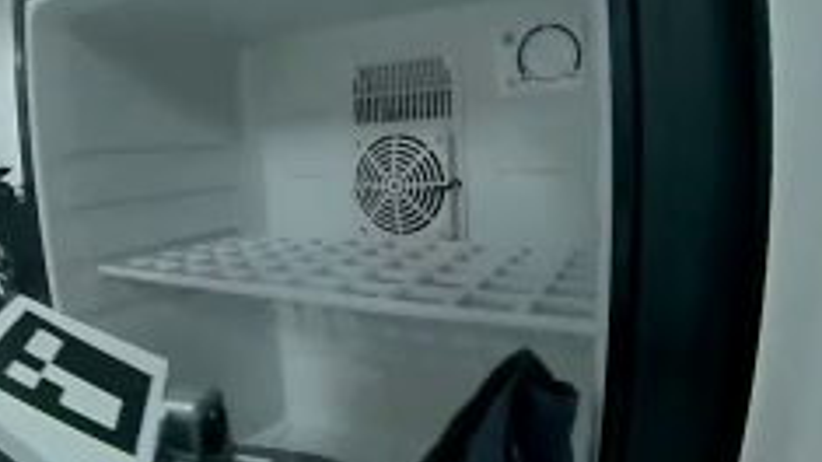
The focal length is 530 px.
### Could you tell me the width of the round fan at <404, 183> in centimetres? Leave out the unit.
8.1

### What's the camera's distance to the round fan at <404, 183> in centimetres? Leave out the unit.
41.9

